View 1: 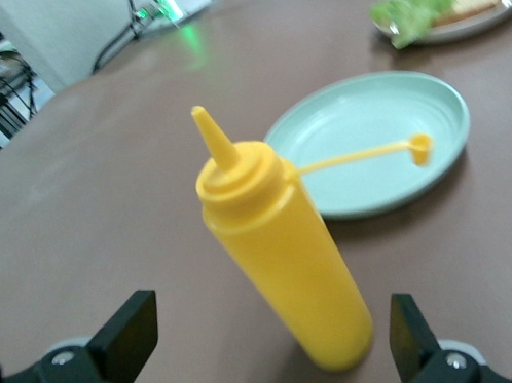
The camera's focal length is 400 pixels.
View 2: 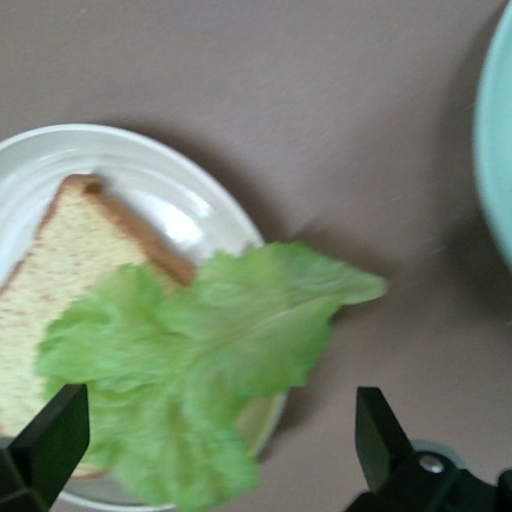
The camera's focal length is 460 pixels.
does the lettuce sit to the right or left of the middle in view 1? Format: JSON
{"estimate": "right"}
